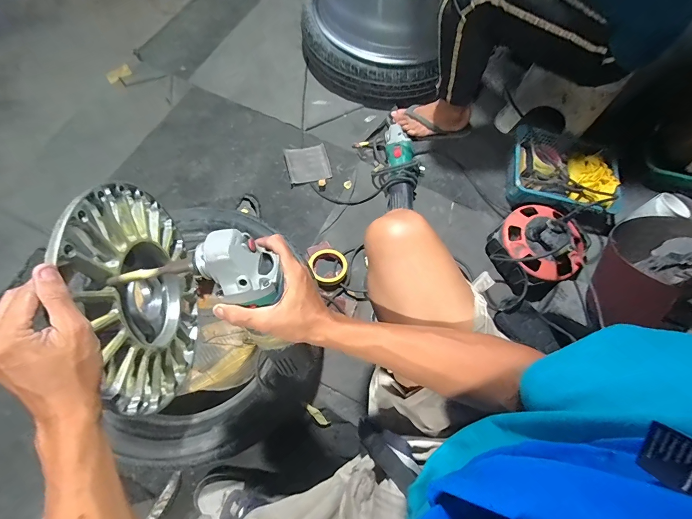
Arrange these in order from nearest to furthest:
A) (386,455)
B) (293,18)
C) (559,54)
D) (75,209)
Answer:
(75,209) → (386,455) → (559,54) → (293,18)

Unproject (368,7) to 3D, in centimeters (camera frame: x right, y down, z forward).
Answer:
(6.0, -65.6, 84.8)

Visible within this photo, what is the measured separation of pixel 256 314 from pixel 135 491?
597 millimetres

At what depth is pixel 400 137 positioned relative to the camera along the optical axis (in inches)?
35.01

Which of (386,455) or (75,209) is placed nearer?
(75,209)

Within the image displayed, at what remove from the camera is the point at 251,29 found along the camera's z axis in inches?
45.77

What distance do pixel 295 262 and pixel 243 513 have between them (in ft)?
1.725

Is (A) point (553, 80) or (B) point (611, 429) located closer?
(B) point (611, 429)

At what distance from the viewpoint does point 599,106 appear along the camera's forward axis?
813 mm

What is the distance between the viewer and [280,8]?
1.201 metres

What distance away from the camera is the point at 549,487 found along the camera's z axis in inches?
7.35

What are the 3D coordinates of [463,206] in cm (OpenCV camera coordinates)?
(33.1, -14.8, 91.3)

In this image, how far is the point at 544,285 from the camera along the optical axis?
0.777m

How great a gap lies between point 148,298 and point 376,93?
0.856 meters

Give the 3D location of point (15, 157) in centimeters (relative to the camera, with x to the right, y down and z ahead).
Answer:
(-92.2, -28.3, 90.6)

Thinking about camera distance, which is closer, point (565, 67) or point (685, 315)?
point (685, 315)

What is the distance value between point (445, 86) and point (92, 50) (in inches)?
45.73

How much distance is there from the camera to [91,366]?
293 millimetres

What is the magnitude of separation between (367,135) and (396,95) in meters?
0.141

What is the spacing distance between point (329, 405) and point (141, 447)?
0.356 m

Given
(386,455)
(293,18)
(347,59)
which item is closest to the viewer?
(386,455)

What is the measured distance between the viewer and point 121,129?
0.961 meters

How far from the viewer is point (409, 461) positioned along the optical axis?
1.296ft
